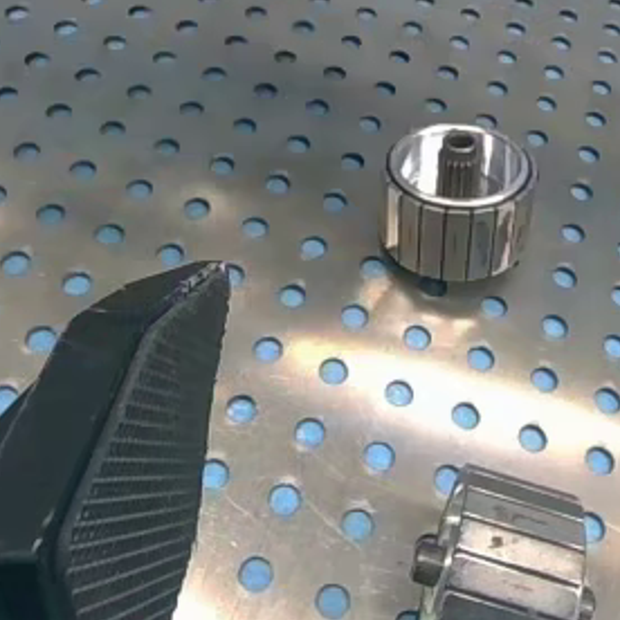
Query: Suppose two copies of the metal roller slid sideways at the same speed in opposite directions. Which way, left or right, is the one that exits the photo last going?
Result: Left
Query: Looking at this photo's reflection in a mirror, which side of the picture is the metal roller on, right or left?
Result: Left
